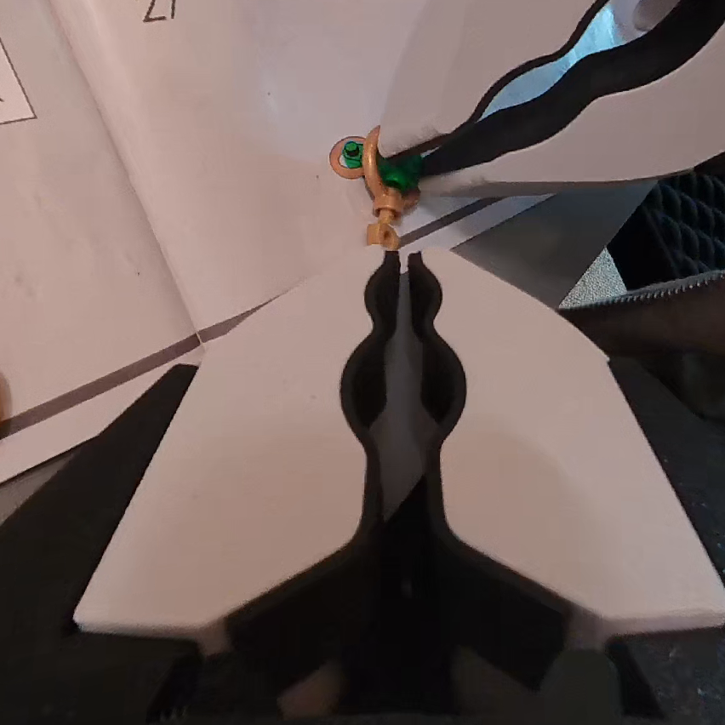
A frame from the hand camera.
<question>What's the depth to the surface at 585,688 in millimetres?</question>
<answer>60 millimetres</answer>
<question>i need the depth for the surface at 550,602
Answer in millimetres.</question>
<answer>67 millimetres</answer>
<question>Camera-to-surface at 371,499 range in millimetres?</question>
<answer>78 millimetres</answer>
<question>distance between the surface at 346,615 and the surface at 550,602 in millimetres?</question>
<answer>22 millimetres</answer>
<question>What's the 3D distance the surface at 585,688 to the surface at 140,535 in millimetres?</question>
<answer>46 millimetres</answer>
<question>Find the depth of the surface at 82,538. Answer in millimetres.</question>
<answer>77 millimetres</answer>
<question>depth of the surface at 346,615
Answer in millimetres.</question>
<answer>76 millimetres</answer>
